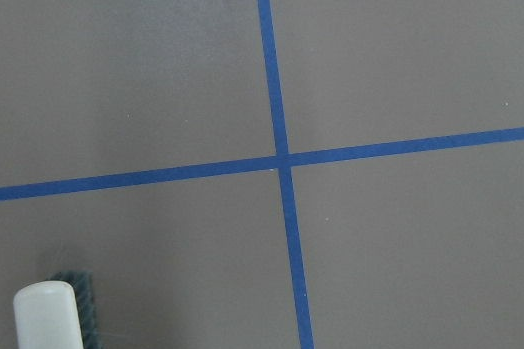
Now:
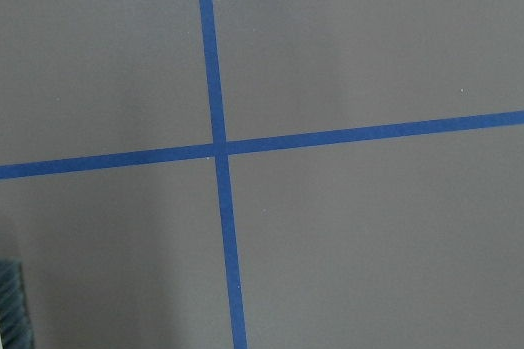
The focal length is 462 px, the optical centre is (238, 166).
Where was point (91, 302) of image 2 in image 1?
[160, 312]
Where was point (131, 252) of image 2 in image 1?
[199, 262]
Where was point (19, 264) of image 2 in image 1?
[90, 276]
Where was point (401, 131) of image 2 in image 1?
[453, 142]
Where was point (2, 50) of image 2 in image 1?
[75, 70]
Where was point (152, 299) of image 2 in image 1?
[220, 308]
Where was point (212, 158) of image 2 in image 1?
[276, 170]
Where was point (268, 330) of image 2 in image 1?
[335, 338]
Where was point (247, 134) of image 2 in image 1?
[308, 146]
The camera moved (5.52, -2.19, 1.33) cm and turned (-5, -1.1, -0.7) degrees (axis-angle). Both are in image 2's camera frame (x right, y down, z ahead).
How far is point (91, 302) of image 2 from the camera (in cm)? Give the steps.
In image 1: (160, 312)
Lens distortion: small
Corrected for the turn = (160, 312) rotated by (5, 1.1, 0.7) degrees = (169, 267)
Parallax in x = 169 - 91 = 78 px
Pixels from centre = 169 - 238 = -69 px
Depth = (focal length * move right - pixels from centre * move ahead) / parallax = (462 * 5.52 - (-69) * 1.33) / 78 = (2550.24 - (-91.77)) / 78 = 2642.01 / 78 = 33.9 cm
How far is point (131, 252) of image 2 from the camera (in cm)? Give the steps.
In image 1: (199, 262)
Lens distortion: small
Corrected for the turn = (199, 262) rotated by (5, 1.1, 0.7) degrees = (208, 220)
Parallax in x = 208 - 131 = 77 px
Pixels from centre = 208 - 238 = -30 px
Depth = (focal length * move right - pixels from centre * move ahead) / parallax = (462 * 5.52 - (-30) * 1.33) / 77 = (2550.24 - (-39.9)) / 77 = 2590.14 / 77 = 33.6 cm
